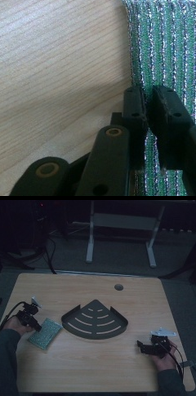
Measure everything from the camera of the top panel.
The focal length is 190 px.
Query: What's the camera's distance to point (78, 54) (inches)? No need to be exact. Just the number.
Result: 4
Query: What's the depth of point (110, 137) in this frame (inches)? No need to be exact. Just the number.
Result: 3
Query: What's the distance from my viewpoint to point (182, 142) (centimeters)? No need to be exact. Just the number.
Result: 7
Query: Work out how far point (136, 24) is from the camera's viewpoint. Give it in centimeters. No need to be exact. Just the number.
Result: 9
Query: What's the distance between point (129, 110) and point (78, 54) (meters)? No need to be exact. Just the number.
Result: 0.05
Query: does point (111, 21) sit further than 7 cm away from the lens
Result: Yes
